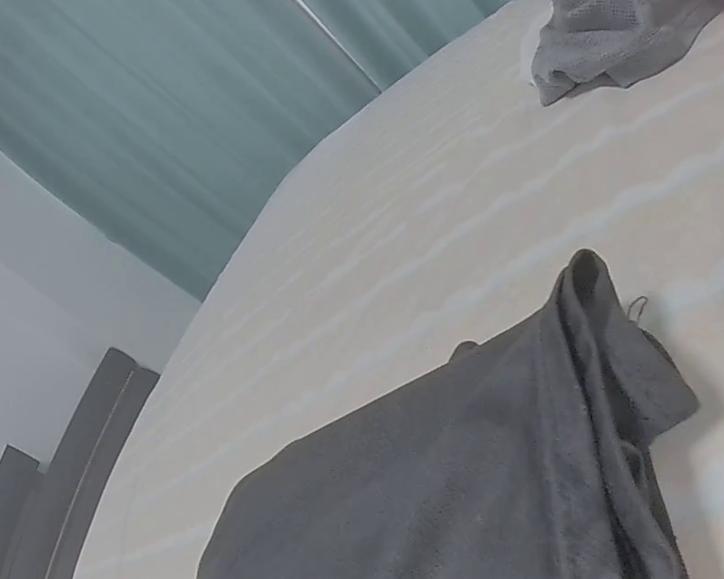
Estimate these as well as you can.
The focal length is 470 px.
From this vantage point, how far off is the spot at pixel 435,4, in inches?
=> Around 57 in.
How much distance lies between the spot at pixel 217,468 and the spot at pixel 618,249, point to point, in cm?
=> I get 38 cm.
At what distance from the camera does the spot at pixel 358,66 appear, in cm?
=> Approximately 166 cm.
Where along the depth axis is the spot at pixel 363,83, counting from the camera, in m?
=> Looks like 1.70 m.
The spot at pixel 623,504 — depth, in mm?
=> 93 mm from the camera.
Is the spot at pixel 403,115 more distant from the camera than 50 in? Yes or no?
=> No.
